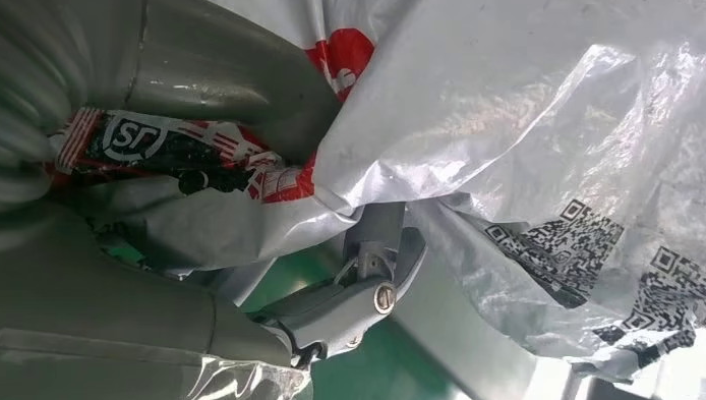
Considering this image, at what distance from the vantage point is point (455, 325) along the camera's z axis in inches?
18.47

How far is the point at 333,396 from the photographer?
1.369 feet

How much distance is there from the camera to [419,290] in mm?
427

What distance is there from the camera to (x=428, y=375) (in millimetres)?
511

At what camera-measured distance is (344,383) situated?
1.396 ft

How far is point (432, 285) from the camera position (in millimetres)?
440

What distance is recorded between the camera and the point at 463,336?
479mm

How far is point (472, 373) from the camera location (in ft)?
1.621
